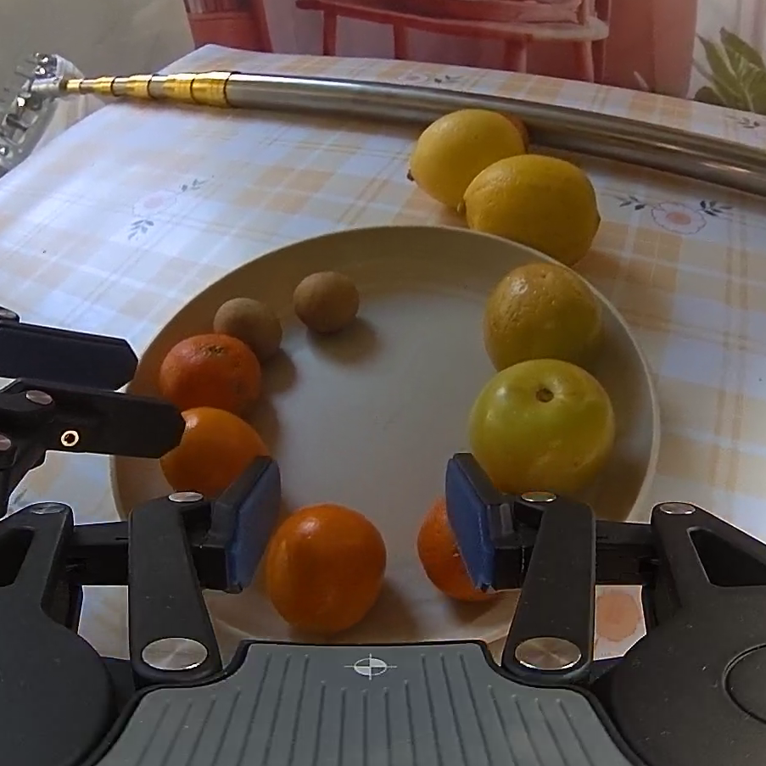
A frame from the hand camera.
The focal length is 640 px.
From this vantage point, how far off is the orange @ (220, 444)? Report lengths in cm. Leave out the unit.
20.5
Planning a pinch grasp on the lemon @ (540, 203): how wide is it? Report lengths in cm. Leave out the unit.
6.1
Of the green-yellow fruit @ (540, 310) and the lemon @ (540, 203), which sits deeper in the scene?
lemon
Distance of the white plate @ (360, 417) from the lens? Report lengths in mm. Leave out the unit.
244
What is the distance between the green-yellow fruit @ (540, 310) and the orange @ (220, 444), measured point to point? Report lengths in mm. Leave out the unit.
120
